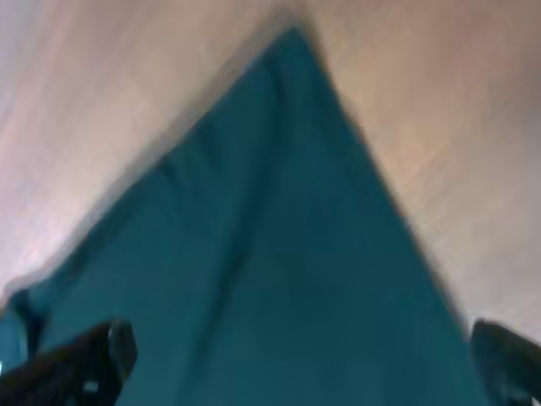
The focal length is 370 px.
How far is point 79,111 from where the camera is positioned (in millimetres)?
363

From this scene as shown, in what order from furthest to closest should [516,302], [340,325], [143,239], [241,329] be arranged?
[143,239], [241,329], [340,325], [516,302]

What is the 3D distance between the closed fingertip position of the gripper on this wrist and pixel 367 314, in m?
0.14

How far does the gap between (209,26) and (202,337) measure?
0.24 m

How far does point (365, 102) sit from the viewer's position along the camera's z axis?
22.2 centimetres

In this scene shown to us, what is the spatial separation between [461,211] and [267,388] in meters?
0.18

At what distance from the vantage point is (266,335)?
0.26 meters

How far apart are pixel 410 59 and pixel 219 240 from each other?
180mm

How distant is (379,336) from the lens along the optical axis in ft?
0.71

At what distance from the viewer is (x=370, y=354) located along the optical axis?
0.719 feet

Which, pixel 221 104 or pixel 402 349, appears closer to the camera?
pixel 402 349

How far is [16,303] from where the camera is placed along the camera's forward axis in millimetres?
418

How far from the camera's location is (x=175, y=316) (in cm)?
30.1

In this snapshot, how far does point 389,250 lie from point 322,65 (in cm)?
12.6

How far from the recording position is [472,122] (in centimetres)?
19.0

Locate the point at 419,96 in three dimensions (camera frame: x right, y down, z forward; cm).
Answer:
(8.7, -6.2, 20.5)

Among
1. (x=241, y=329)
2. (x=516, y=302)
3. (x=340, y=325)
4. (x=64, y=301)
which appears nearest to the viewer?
(x=516, y=302)

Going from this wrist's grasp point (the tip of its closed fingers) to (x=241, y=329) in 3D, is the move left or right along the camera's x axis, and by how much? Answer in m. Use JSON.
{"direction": "left", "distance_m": 0.028}

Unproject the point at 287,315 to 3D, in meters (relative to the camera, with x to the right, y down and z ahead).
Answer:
(0.012, 0.076, 0.249)

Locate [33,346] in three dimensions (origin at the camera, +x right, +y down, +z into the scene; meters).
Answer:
(-0.246, 0.150, 0.402)

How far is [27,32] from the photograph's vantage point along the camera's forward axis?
383 mm

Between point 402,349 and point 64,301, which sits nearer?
point 402,349

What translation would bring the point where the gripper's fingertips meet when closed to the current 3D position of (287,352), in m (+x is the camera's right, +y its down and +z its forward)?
(0.004, 0.067, 0.154)

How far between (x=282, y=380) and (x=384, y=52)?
0.737ft

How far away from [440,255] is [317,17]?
17.0 cm

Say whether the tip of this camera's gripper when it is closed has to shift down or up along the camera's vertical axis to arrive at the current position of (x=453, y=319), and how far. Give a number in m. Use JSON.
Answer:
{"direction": "down", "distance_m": 0.031}

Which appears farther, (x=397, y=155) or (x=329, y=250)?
(x=329, y=250)
